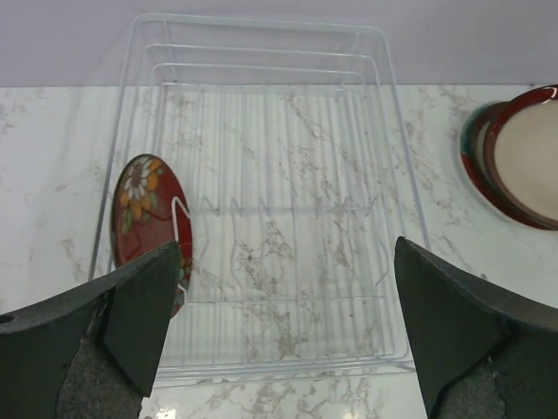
Query: Quick one: the surface at [382, 141] or the surface at [68, 28], which is farther out from the camera?
Result: The surface at [382, 141].
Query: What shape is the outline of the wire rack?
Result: Roughly rectangular with rounded corners
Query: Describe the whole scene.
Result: A white wire rack sits on a white marble-patterned surface, with a dark red floral plate standing upright in its left side. More round dishes are at the right edge of the view, and a plain grey area runs across the top. Two dark gripper fingers reach in from the lower corners.
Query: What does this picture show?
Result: A gripper is over a white wire dish rack holding a dark red plate with a flower design, with more dishes off to the right.
Query: what is distance of the small red plate at pixel [144, 213] to the camera
In centimetres, please. Round it.
Result: 36 centimetres.
